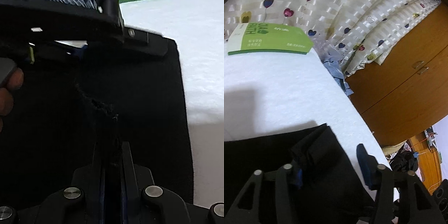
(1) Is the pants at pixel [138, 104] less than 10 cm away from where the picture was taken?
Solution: No.
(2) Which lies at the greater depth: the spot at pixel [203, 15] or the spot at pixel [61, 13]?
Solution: spot at pixel [203, 15]
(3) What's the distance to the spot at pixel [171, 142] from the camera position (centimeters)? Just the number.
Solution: 16.4
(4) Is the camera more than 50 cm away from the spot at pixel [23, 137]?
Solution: No.
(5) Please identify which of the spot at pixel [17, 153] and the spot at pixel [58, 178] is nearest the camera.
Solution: spot at pixel [58, 178]
